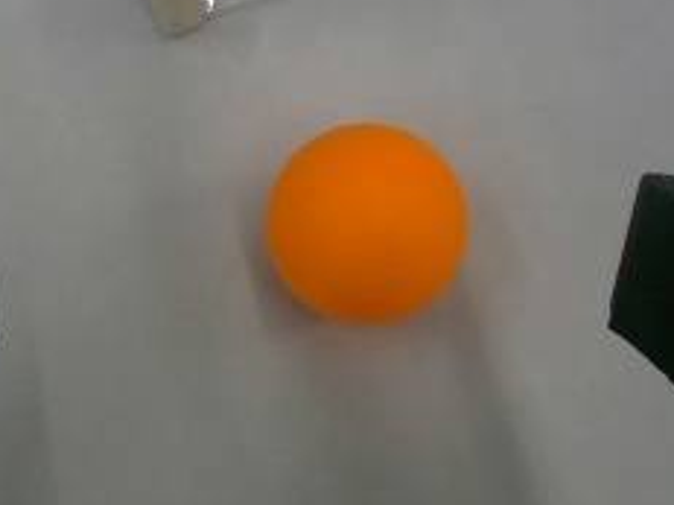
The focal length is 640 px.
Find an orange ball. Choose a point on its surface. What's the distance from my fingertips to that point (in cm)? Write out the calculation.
Where the fingertips would meet: at (305, 246), depth: about 11.2 cm
Orange ball: at (366, 217), depth: about 11.6 cm
Ahead = object depth - fingertip depth = 11.6 - 11.2 = 0.4 cm
Right of the fingertips: about 1.1 cm
Down from the fingertips: about -0.5 cm
Distance = sqrt(ahead^2 + right^2 + down^2) = sqrt(0.4^2 + 1.1^2 + (-0.5)^2) = 1.3 cm
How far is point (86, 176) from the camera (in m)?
0.159
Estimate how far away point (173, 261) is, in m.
0.151
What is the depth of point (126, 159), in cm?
16.0
